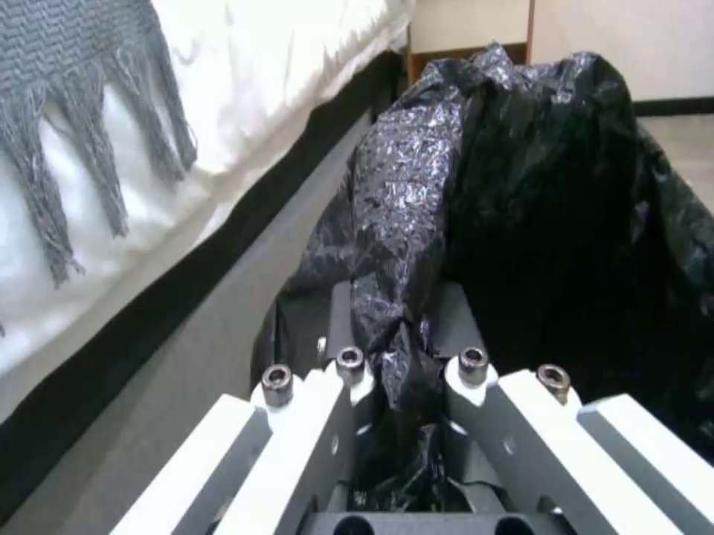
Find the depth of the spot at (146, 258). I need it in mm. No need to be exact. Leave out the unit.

353

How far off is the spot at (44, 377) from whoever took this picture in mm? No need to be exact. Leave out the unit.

308

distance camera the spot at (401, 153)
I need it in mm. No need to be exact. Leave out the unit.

133

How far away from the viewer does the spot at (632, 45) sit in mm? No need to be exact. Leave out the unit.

1300

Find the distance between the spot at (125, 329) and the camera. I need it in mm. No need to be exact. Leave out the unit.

381

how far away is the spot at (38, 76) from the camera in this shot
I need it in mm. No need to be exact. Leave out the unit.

262

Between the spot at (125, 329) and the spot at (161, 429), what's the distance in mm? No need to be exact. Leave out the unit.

140

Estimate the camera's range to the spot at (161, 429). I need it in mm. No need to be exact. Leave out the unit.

470

